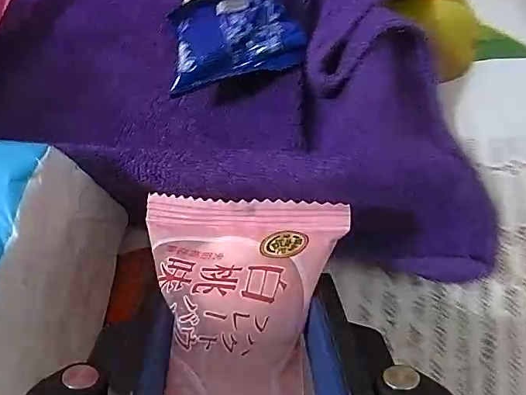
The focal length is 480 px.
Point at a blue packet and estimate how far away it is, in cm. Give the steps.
Pixel: (232, 32)
Edges: (178, 46), (293, 18)
Span in the image = √((293 − 178)² + (46 − 18)²) = 118 px
True span ≈ 4.4 cm
Distance from the camera = focal length × true span ÷ span in the image = 480 × 4.4 ÷ 118 = 17.9 cm
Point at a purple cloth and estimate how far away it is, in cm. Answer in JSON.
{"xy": [77, 67], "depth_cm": 20.9}
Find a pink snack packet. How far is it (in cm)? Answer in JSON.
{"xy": [237, 270], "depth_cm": 10.6}
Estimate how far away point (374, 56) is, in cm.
13.7
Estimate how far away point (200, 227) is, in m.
0.11
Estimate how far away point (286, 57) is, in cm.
16.6
